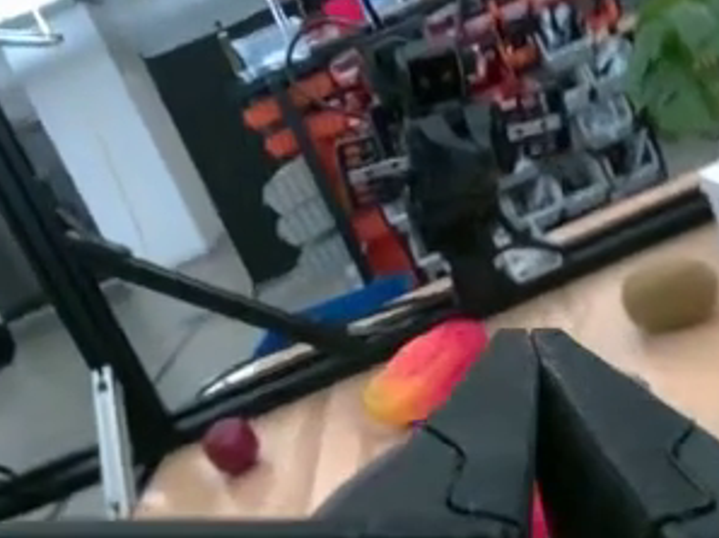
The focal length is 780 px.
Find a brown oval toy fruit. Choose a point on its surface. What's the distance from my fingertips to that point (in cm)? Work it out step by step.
Where the fingertips would meet: at (526, 359), depth: about 10.9 cm
Brown oval toy fruit: at (674, 285), depth: about 57.6 cm
Ahead = object depth - fingertip depth = 57.6 - 10.9 = 46.7 cm
Right of the fingertips: about 15.5 cm
Down from the fingertips: about 2.5 cm
Total distance = sqrt(ahead^2 + right^2 + down^2) = sqrt(46.7^2 + 15.5^2 + 2.5^2) = 49.3 cm
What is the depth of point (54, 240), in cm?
72.1
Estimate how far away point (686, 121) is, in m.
0.625
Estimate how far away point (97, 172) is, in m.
5.045
